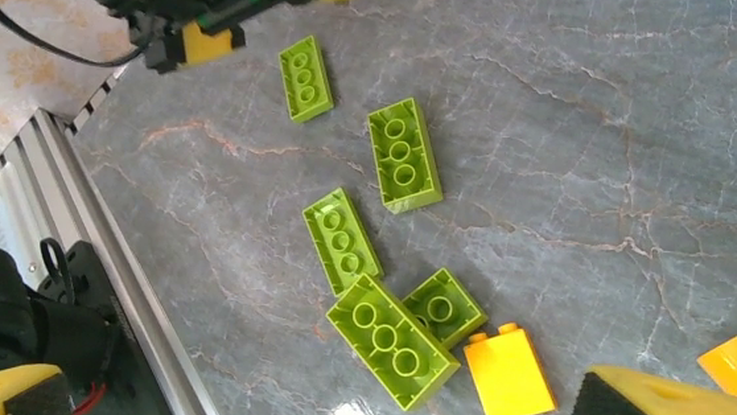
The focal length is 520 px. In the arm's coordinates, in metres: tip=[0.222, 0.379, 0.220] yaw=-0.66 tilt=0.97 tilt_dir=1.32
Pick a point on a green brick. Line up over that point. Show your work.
Green brick: at (395, 345)
Where the gripper would land: (519, 405)
Error right in the image: about -0.049 m
Error up in the image: about 0.028 m
Image right, in the arm's axes = (cos(yaw), sin(yaw)) = (cos(-0.66), sin(-0.66)) = (0.790, -0.613)
Image up, in the arm's axes = (-sin(yaw), cos(yaw)) = (0.613, 0.790)
Move = error right * image right + error up * image up = -0.049 * (0.790, -0.613) + 0.028 * (0.613, 0.790) = (-0.022, 0.052) m
New position = tip + move = (0.222, 0.379) + (-0.022, 0.052) = (0.200, 0.431) m
Distance to move = sqrt((-0.022)^2 + 0.052^2) = 0.056 m
Lined up before moving (within 0.02 m)? 0.056 >= 0.02, so no
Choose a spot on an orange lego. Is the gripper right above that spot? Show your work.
Orange lego: at (503, 364)
Where the gripper would land: (519, 405)
Error right in the image: about -0.005 m
Error up in the image: about 0.019 m
Image right, in the arm's axes = (cos(yaw), sin(yaw)) = (cos(-0.66), sin(-0.66)) = (0.790, -0.613)
Image up, in the arm's axes = (-sin(yaw), cos(yaw)) = (0.613, 0.790)
Move = error right * image right + error up * image up = -0.005 * (0.790, -0.613) + 0.019 * (0.613, 0.790) = (0.008, 0.018) m
New position = tip + move = (0.222, 0.379) + (0.008, 0.018) = (0.230, 0.397) m
Distance to move = sqrt(0.008^2 + 0.018^2) = 0.01970 m
Lined up (within 0.02 m)? 0.01970 < 0.02, so yes
